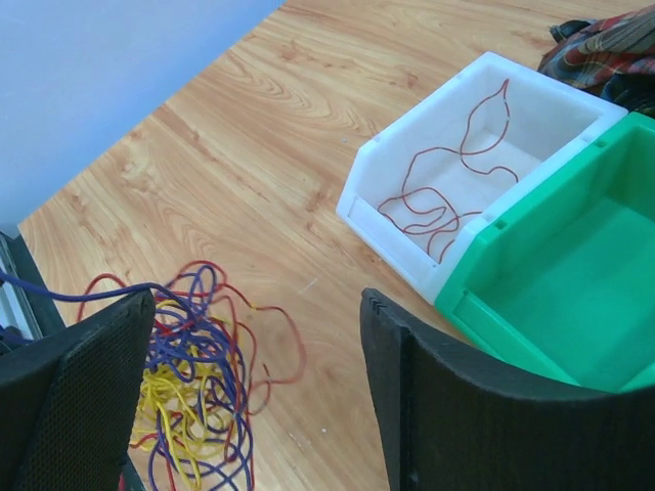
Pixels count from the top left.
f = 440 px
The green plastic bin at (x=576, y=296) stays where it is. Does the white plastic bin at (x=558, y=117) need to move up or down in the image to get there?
down
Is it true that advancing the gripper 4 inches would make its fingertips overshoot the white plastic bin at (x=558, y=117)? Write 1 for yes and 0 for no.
0
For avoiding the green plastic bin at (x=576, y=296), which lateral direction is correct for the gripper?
left
